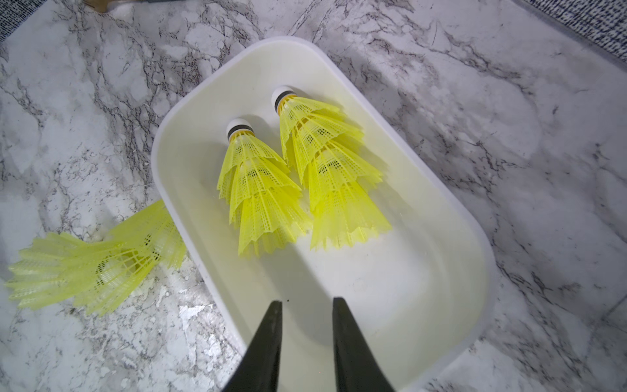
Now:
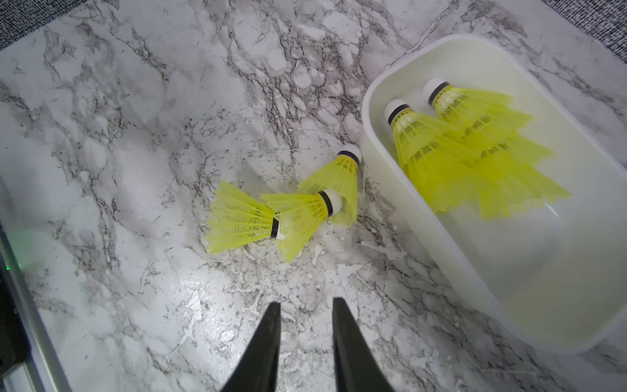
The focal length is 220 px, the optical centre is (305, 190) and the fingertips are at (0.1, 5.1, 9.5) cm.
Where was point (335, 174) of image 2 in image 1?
[155, 216]
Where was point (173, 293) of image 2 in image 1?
[34, 340]
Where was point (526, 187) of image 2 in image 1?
[343, 217]
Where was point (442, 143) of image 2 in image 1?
[258, 170]
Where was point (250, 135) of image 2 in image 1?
[109, 173]
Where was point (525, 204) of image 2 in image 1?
[340, 238]
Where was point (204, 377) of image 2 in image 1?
out of view
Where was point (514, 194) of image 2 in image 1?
[331, 225]
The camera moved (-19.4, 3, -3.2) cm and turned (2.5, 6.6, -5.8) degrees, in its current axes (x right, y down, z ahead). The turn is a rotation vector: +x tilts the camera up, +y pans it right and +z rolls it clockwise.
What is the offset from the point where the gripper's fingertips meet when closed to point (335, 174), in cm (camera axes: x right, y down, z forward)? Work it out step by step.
Match in image 1: (155, 216)
Lens distortion: small
Corrected for the turn = (155, 216) rotated by (-2.5, -6.6, 5.8) degrees = (111, 210)
Parallax in x = 111 − 335 = -224 px
Pixels from centre = 111 − 305 = -194 px
Depth = (focal length × move right − pixels from centre × move ahead) ÷ parallax = (220 × (-19.4) − (-194) × (-3.2)) ÷ (-224) = (-4268 − 620.8) ÷ (-224) = -4888.8 ÷ (-224) = 21.8 cm
Right of the camera = (x − centre x) × depth ÷ focal length = (335 − 305) × 21.8 ÷ 220 = 3.0 cm
Down from the camera = (y − centre y) × depth ÷ focal length = (174 − 190) × 21.8 ÷ 220 = -1.6 cm
Offset = (right, down, depth) − fingertips = (3.0, -1.6, 21.8) − (0.1, 5.1, 9.5) = (2.9, -6.7, 12.3) cm
If I closed now, would that point be between the fingertips? no
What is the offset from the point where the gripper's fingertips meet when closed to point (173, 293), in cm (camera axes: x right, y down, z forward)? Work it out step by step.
Match in image 1: (34, 340)
Lens distortion: small
Corrected for the turn = (34, 340) rotated by (-2.5, -6.6, 5.8) degrees = (-71, 348)
Parallax in x = -71 − 173 = -244 px
Pixels from centre = -71 − 305 = -376 px
Depth = (focal length × move right − pixels from centre × move ahead) ÷ parallax = (220 × (-19.4) − (-376) × (-3.2)) ÷ (-244) = (-4268 − 1203.2) ÷ (-244) = -5471.2 ÷ (-244) = 22.4 cm
Right of the camera ≈ -13.5 cm
Down from the camera ≈ 9.9 cm
Offset = (right, down, depth) − fingertips = (-13.5, 9.9, 22.4) − (0.1, 5.1, 9.5) = (-13.6, 4.8, 12.9) cm
If I closed now, would that point be between the fingertips? no
